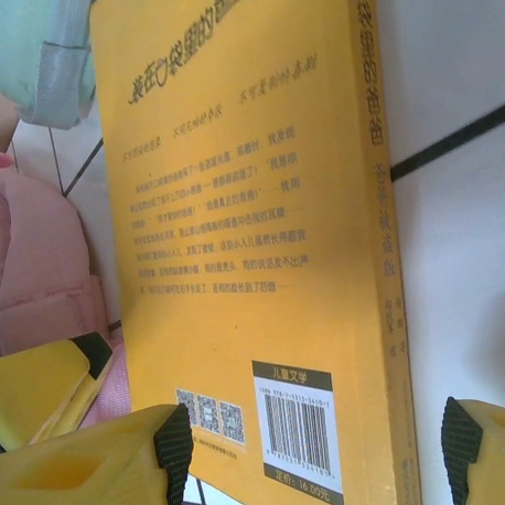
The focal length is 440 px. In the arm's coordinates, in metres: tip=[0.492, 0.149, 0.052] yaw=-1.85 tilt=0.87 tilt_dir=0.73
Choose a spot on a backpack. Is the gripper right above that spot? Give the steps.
Backpack: pixel (33, 34)
Where the gripper would land: (380, 397)
Gap right in the picture: about -0.187 m
Gap up in the picture: about 0.147 m
Picture right, in the arm's axes = (cos(yaw), sin(yaw)) = (cos(-1.85), sin(-1.85)) = (-0.276, -0.961)
Picture up, in the arm's axes = (-sin(yaw), cos(yaw)) = (0.961, -0.276)
Move = gap right * picture right + gap up * picture up = -0.187 * (-0.276, -0.961) + 0.147 * (0.961, -0.276) = (0.193, 0.139) m
New position = tip + move = (0.492, 0.149) + (0.193, 0.139) = (0.685, 0.288) m
Length of the move = sqrt(0.193^2 + 0.139^2) = 0.238 m
Lined up (within 0.02 m)? 0.238 >= 0.02, so no
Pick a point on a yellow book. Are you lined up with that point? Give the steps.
Yellow book: pixel (242, 105)
Where the gripper would land: (380, 397)
Gap right in the picture: about -0.046 m
Gap up in the picture: about 0.083 m
Picture right, in the arm's axes = (cos(yaw), sin(yaw)) = (cos(-1.85), sin(-1.85)) = (-0.276, -0.961)
Picture up, in the arm's axes = (-sin(yaw), cos(yaw)) = (0.961, -0.276)
Move = gap right * picture right + gap up * picture up = -0.046 * (-0.276, -0.961) + 0.083 * (0.961, -0.276) = (0.092, 0.021) m
New position = tip + move = (0.492, 0.149) + (0.092, 0.021) = (0.584, 0.170) m
Length of the move = sqrt(0.092^2 + 0.021^2) = 0.094 m
Lined up (within 0.02 m)? 0.094 >= 0.02, so no
